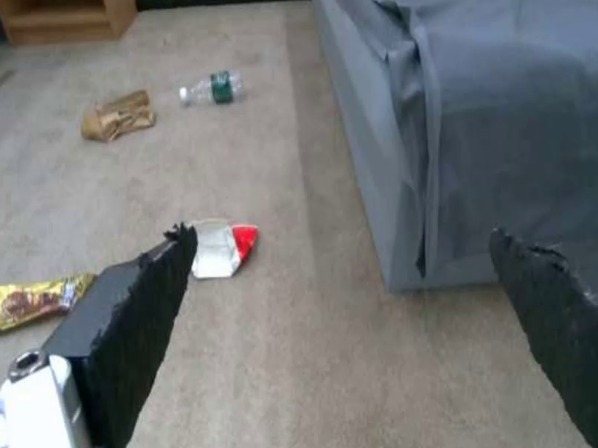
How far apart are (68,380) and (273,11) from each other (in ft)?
5.72

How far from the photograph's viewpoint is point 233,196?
78.5 cm

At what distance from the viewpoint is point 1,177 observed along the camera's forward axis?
2.882 feet

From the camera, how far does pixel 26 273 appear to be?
667 millimetres

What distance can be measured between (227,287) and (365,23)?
1.264 ft

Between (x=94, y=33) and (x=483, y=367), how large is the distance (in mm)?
1609

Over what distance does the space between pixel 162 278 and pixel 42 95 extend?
1355 millimetres

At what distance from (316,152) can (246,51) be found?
0.61m

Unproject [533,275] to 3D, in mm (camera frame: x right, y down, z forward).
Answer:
(66, 11, 97)

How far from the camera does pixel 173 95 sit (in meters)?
1.12

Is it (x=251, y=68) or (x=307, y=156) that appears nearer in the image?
(x=307, y=156)

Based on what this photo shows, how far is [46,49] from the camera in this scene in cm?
143.6

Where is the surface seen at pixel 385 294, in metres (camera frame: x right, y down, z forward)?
(0.144, 0.088, 0.591)

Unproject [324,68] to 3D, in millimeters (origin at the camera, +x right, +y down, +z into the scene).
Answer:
(87, -382, 1198)

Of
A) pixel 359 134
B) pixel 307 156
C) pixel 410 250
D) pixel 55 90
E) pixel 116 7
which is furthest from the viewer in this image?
pixel 116 7

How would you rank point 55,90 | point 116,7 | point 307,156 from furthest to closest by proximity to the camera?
point 116,7, point 55,90, point 307,156

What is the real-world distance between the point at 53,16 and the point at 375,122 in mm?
1501

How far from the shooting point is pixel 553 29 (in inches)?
15.62

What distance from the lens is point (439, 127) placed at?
0.37 m

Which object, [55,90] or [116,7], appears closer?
[55,90]

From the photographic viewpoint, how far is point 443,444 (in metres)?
0.43

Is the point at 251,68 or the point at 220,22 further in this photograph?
the point at 220,22

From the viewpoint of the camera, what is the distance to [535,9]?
433 millimetres
